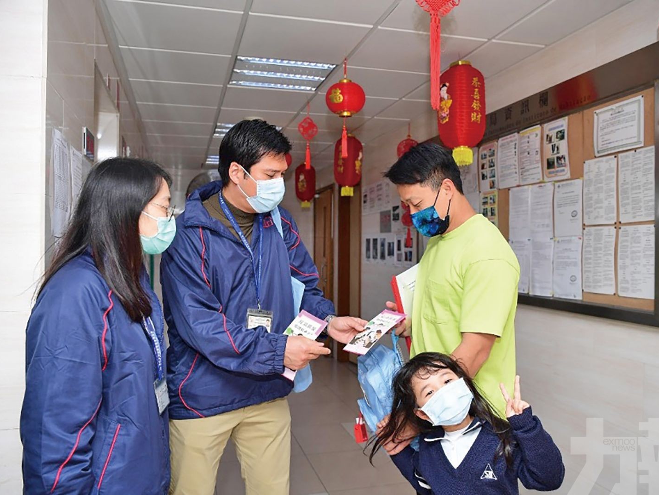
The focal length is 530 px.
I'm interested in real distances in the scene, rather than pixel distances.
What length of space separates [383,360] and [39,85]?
1370 mm

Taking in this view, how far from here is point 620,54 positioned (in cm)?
248

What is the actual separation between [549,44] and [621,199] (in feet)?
3.41

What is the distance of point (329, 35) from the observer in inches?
114

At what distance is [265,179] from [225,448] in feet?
8.48

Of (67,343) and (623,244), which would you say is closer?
(67,343)

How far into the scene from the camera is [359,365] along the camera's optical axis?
1.64 m

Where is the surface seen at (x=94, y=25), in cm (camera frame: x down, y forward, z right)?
(-104, 251, -110)

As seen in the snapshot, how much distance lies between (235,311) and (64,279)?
64 centimetres

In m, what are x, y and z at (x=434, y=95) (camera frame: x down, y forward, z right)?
(-0.60, 2.07, 0.42)

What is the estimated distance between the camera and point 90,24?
95.2 inches

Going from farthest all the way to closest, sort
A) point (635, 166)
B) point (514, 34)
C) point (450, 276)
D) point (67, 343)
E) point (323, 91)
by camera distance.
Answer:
point (323, 91) > point (514, 34) > point (635, 166) > point (450, 276) > point (67, 343)

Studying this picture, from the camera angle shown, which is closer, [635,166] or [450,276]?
[450,276]

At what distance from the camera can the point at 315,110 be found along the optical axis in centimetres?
450

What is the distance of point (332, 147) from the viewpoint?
19.9 ft

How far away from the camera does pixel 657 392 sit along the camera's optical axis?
7.34 feet

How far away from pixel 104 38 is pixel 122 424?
7.69 feet

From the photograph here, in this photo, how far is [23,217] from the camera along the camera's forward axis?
1.68m

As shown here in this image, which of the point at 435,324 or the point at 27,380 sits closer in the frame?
the point at 27,380

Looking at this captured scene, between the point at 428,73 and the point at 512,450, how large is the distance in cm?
273

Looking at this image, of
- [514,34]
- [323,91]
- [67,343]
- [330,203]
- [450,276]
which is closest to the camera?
[67,343]

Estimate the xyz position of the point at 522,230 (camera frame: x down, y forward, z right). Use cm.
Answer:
(-10, 316, 117)

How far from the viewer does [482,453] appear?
52.3 inches
